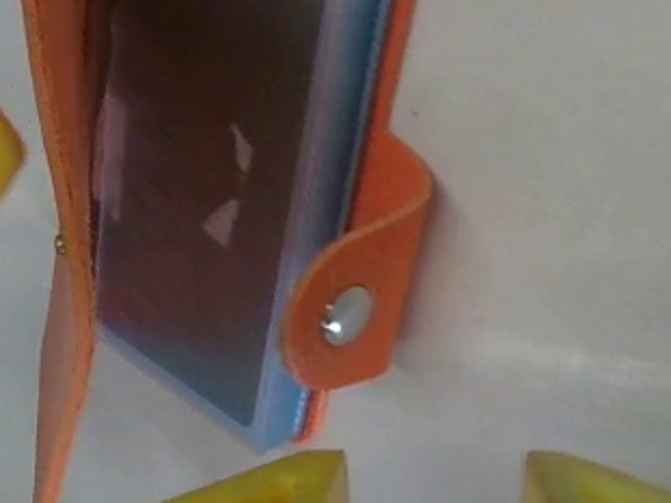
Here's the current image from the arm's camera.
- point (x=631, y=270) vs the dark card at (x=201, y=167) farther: The dark card at (x=201, y=167).
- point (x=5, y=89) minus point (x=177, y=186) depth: 0.052 m.
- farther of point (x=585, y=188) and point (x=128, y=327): Point (x=128, y=327).
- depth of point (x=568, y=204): 0.124 m.
